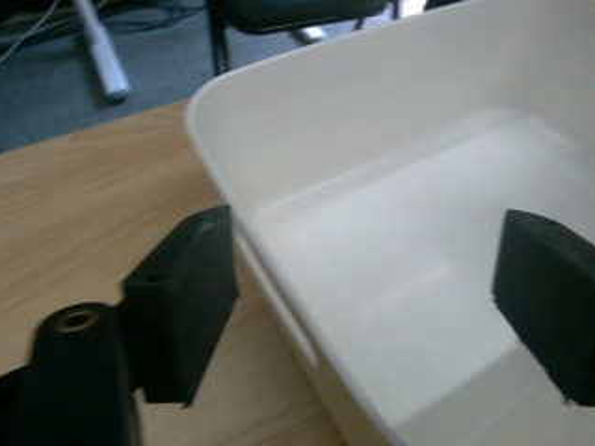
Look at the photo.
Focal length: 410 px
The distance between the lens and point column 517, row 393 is 189 mm.
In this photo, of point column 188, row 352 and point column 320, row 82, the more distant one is point column 320, row 82.
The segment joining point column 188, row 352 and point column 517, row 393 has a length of 180 mm.
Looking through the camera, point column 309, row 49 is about 211 mm away.
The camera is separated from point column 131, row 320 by 74 mm.
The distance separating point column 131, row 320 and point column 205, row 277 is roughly 17 mm.
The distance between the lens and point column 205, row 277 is 86 mm.
